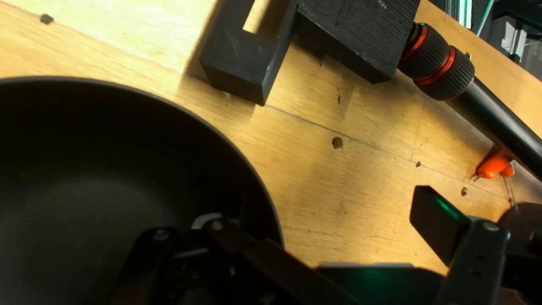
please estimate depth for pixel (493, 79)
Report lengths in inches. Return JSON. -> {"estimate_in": 12.4}
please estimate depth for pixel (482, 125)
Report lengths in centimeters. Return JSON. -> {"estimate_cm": 25.8}
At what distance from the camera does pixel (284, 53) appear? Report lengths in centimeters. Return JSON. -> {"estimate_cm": 18.5}
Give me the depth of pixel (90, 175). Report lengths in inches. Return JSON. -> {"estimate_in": 6.2}
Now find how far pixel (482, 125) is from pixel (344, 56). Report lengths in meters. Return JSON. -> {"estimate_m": 0.147}
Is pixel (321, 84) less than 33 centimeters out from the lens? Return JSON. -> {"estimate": true}
